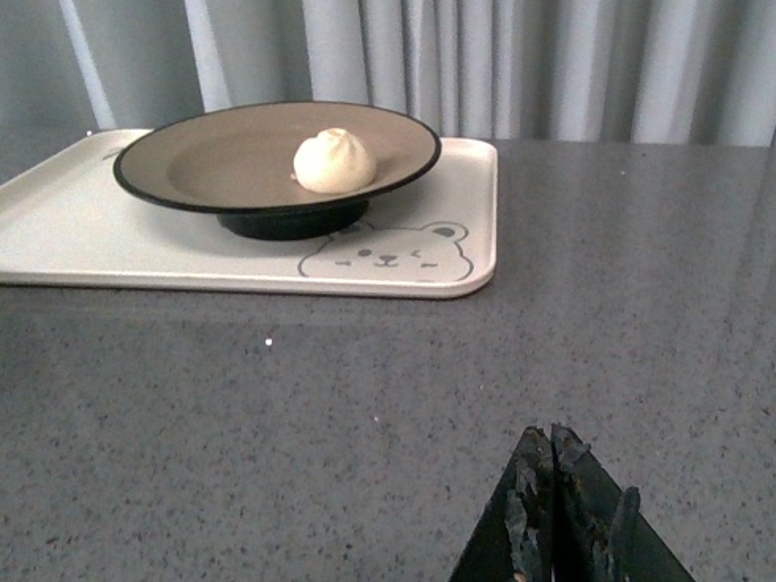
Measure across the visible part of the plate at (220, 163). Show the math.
Physical size ≈ 20.6 cm
Edge pixels: (116, 178), (432, 165)
Size in pixels = √((432 - 116)² + (178 - 165)²) = 316 px
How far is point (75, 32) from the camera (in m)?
0.588
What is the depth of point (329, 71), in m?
0.616
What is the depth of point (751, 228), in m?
0.486
